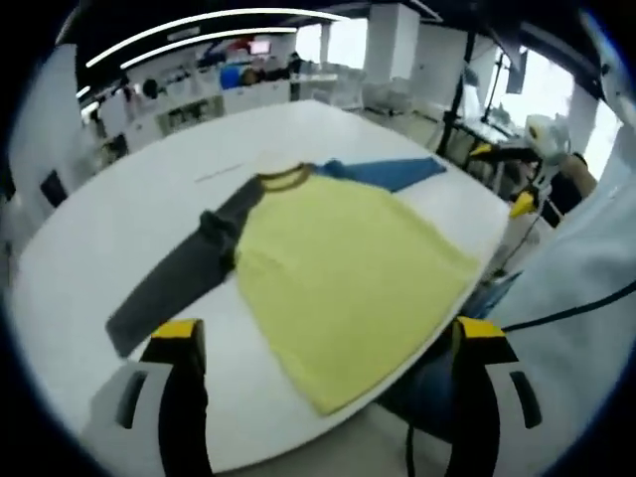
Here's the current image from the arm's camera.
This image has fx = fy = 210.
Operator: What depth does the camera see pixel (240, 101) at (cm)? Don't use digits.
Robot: one hundred eighty-five centimetres
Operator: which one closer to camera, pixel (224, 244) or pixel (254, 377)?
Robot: pixel (254, 377)
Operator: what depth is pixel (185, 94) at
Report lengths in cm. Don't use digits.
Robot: one hundred forty-nine centimetres
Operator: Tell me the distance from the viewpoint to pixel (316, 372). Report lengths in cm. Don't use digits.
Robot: twenty-one centimetres
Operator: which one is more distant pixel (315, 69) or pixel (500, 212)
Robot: pixel (315, 69)
